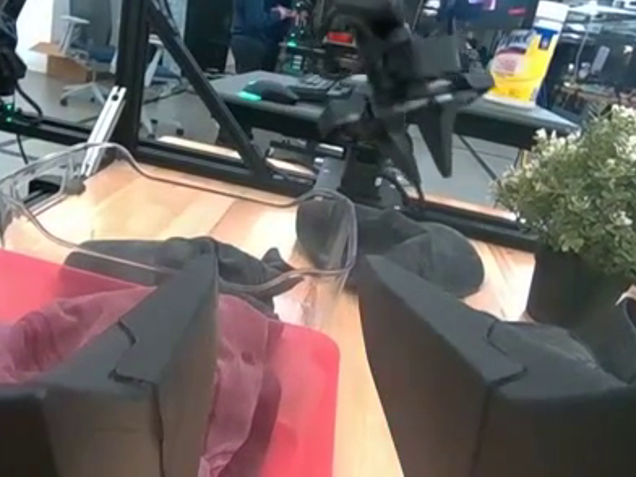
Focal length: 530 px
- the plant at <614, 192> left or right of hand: right
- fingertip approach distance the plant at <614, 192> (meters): 0.312
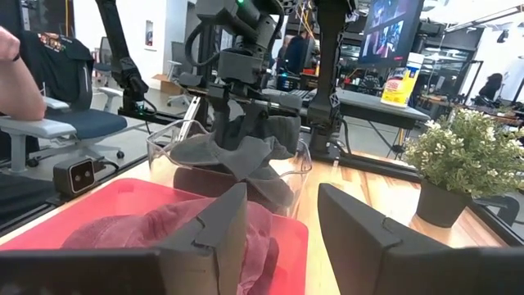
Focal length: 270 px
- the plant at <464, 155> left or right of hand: right
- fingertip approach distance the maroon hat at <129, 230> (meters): 0.124
